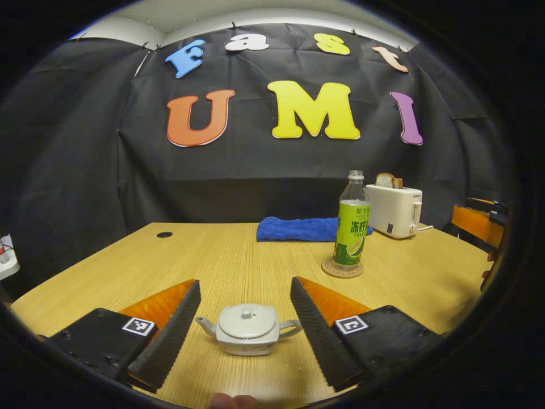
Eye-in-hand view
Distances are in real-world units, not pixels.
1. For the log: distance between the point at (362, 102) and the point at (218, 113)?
about 0.599 meters
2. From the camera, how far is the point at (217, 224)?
about 0.656 meters
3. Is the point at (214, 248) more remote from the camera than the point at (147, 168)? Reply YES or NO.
NO
